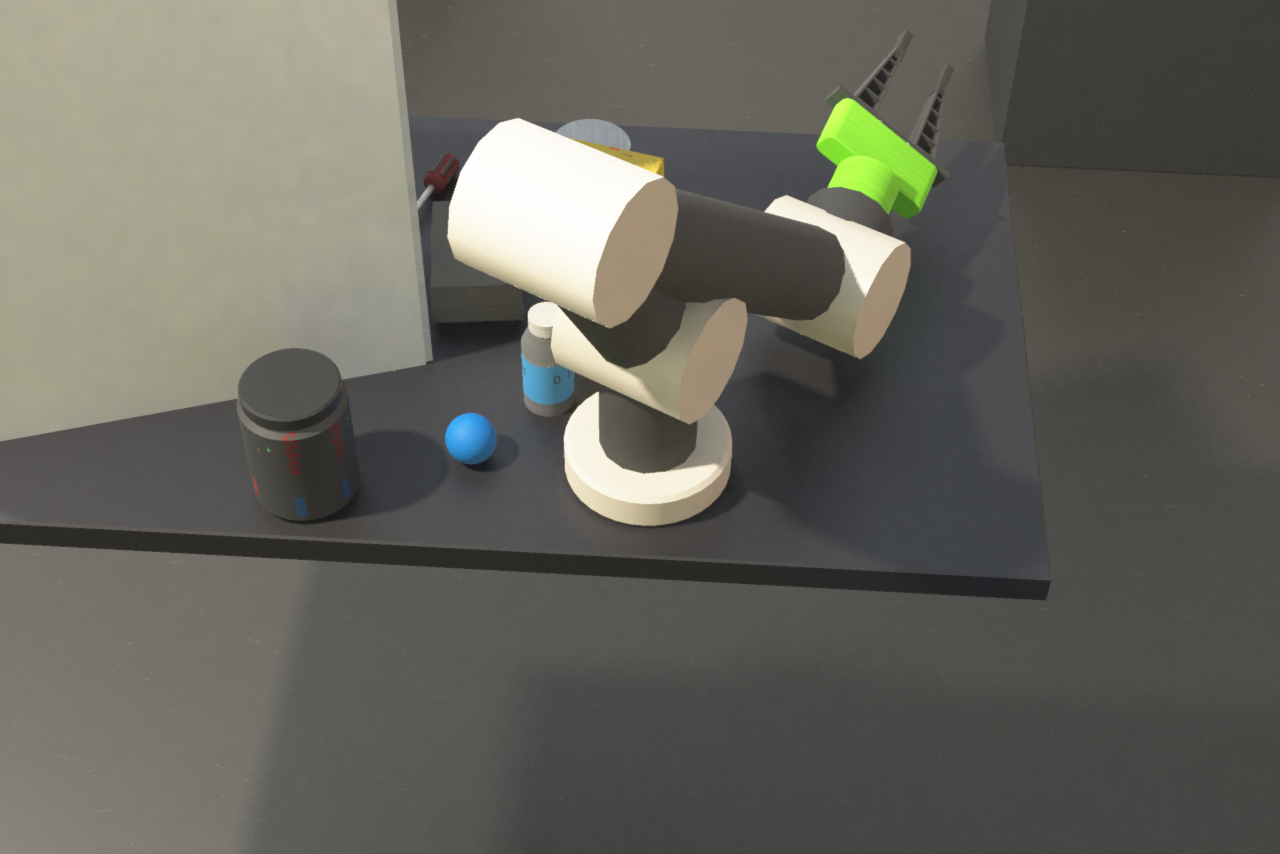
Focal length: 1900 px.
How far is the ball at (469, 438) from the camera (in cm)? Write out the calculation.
Real size ≈ 4.2 cm
Endpoints: (445, 438), (496, 438)
Size in the image = 496 - 445 = 51 px
Distance from the camera = focal length · real size / size in the image = 1900 · 4.2 / 51 = 156.5 cm
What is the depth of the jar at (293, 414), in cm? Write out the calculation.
Real size ≈ 14.0 cm
Endpoints: (284, 349), (310, 519)
Size in the image = √((310 - 284)² + (519 - 349)²) = 172 px
Distance from the camera = focal length · real size / size in the image = 1900 · 14.0 / 172 = 154.7 cm
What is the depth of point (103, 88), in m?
1.387
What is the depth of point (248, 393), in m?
1.479
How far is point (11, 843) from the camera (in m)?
2.319
